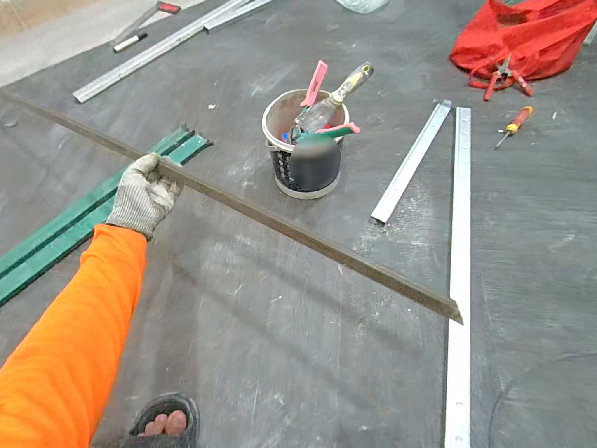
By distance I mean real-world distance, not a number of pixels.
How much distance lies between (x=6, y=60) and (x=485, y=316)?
168.4cm

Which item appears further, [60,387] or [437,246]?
[437,246]

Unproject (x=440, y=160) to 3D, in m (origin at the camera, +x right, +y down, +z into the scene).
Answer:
(0.378, -0.170, 0.765)

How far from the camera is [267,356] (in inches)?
22.92

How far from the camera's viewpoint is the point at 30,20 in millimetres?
1207

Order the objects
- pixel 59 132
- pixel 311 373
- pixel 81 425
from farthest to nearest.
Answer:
1. pixel 59 132
2. pixel 311 373
3. pixel 81 425

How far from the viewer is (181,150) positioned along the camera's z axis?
804 mm

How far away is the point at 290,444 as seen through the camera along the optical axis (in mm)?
513

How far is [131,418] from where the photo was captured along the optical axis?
530 mm

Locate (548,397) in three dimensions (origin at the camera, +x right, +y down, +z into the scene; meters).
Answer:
(0.462, 0.320, 0.529)

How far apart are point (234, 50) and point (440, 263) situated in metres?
0.977

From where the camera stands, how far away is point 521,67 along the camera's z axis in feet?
2.890

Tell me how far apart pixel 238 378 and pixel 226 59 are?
0.999m

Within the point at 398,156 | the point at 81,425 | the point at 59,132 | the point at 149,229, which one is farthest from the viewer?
the point at 59,132

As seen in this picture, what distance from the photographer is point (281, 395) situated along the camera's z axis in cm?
54.9

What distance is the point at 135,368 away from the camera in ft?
1.884

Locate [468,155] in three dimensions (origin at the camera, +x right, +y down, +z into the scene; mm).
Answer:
(442, -178, 745)

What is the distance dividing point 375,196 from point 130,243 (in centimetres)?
54.6

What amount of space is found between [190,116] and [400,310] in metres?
0.818

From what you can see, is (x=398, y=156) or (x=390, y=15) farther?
(x=390, y=15)

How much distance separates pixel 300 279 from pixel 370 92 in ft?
2.115

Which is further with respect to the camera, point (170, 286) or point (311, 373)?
point (170, 286)

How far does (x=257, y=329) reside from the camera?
60.4 centimetres
